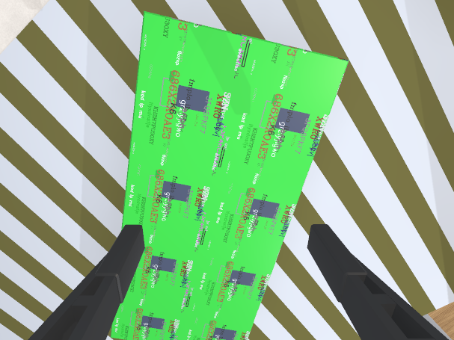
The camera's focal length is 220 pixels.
How far laterally do the gripper fingers have to travel to be aligned with the spot at (139, 176)?
Options: 1.8 in left | 1.8 in right
Answer: 1.8 in left
hmm, the spot at (292, 118)... left of my hand or right?
Options: left | right
Answer: right
Exercise: find the lateral displacement from the fingertips to the spot at (343, 0).
Options: 2.8 in right | 2.8 in left
Answer: 2.8 in right
Give the fingertip-relative position of the box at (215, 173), gripper frame. (Unit: inches)
Answer: 0.2 in left / 0.5 in up / 1.5 in forward
How far is the spot at (292, 118) beyond where the jaws currently end, along the gripper axis?
Options: 0.9 in | 1.5 in | 0.6 in
Answer: 1.5 in
In the gripper's frame, where vertically is the spot at (343, 0) compared with the gripper's line of pointing?
Options: 4.2 in down | 4.2 in up
Answer: 4.2 in up
